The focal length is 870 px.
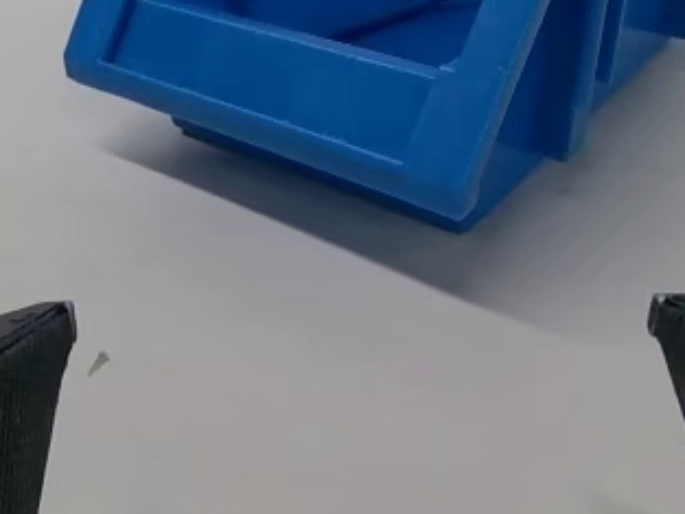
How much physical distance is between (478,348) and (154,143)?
120 mm

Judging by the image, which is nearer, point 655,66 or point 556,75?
point 556,75

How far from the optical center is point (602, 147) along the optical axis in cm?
24.3

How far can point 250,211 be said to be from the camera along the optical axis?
223mm

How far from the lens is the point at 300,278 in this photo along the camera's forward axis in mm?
201

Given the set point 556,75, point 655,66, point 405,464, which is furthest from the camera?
point 655,66

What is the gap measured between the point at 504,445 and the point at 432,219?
0.07 meters

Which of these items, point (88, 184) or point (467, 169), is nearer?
point (467, 169)

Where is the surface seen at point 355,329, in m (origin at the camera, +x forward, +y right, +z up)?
(0.187, 0.003, -0.016)

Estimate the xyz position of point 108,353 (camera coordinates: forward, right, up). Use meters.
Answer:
(0.181, -0.050, -0.021)

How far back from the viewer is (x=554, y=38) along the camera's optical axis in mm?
198

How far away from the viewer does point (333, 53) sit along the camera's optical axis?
0.19 meters

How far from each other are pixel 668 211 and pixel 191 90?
121mm

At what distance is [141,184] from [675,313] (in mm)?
163

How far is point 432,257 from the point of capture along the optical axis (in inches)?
8.13

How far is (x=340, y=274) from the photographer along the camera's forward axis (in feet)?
0.66

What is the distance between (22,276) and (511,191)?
12.2 centimetres

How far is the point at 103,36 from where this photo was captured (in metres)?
0.22

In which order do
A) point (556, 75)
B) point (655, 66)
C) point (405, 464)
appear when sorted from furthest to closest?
point (655, 66) → point (556, 75) → point (405, 464)

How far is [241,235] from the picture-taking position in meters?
0.21

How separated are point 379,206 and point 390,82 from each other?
0.05 meters

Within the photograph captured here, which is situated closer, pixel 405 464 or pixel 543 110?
pixel 405 464

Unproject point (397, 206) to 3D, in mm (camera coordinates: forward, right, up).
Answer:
(219, 13, 12)
